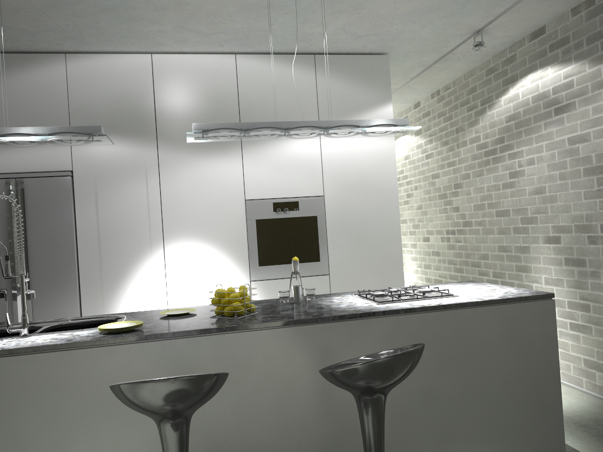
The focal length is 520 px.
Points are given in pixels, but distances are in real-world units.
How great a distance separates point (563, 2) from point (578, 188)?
1406 mm

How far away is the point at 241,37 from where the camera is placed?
4.18m

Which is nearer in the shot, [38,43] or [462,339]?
[462,339]

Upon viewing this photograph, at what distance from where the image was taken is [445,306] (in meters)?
2.79

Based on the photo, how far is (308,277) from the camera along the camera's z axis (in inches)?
180

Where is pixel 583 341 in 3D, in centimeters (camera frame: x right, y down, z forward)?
(223, 91, 412)

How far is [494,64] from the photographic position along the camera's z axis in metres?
5.06

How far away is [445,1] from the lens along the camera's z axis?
3753 millimetres

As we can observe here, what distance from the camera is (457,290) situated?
331cm

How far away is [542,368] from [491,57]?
10.9ft

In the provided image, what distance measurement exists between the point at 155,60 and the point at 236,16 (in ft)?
3.16

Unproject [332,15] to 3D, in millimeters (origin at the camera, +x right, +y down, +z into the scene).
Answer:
(229, -1559, 3867)

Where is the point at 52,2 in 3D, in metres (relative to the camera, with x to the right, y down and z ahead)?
(-1.61, -1.44, 3.37)

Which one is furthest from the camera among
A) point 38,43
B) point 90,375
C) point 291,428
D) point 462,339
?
point 38,43

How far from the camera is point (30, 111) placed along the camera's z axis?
13.6 ft

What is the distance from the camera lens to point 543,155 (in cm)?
445

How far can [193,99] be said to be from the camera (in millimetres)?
4417

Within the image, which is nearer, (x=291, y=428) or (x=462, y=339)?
(x=291, y=428)

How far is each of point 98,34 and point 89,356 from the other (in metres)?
2.60

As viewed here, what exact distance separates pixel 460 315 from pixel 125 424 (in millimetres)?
1774

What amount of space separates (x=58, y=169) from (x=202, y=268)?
1.40 meters

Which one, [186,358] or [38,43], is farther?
[38,43]

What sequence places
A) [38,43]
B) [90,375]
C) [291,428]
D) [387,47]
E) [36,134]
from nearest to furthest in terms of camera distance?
[90,375] → [291,428] → [36,134] → [38,43] → [387,47]
